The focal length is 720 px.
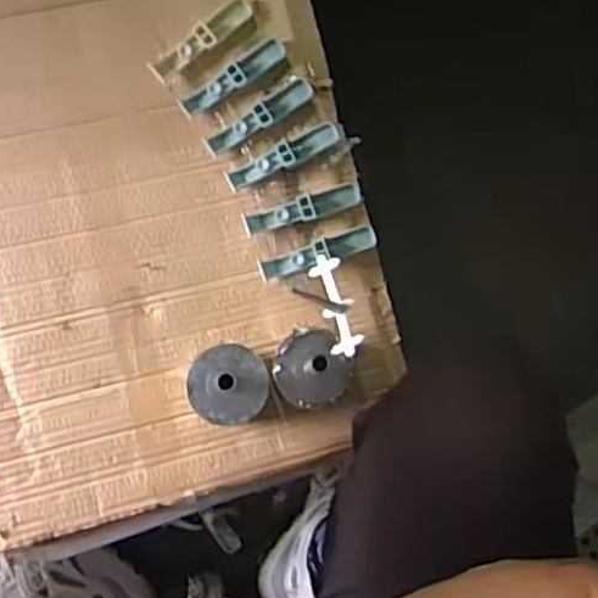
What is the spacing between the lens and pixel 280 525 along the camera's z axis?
2.937ft

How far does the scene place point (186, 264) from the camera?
0.615 m

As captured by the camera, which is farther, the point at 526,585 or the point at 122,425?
the point at 122,425

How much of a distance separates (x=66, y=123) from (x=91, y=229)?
9.3 centimetres

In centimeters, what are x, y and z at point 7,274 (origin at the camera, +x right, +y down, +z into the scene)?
(-23.4, -2.0, 59.7)

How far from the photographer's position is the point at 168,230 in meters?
0.615

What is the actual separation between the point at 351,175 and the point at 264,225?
0.296ft

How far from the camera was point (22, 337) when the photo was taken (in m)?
0.592

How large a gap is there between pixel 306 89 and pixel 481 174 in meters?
0.441

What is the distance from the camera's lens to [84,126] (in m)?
0.617

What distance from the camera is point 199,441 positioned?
1.961ft

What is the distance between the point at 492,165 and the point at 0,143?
0.627m

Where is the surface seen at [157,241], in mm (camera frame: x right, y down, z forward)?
(-118, -48, 613)

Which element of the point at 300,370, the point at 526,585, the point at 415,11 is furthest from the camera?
the point at 415,11

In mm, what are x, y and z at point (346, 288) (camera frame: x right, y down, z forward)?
(42, -10, 631)

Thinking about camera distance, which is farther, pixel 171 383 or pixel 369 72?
pixel 369 72

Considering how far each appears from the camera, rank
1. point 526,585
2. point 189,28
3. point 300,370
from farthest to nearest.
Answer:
point 189,28
point 300,370
point 526,585

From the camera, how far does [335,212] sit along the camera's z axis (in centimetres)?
63.1

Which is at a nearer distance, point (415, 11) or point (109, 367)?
point (109, 367)

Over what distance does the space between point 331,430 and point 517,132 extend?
51.9cm

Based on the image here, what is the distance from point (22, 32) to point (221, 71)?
0.542 feet

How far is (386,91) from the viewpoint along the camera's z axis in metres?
1.037

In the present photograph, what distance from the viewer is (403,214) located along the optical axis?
109.3 cm
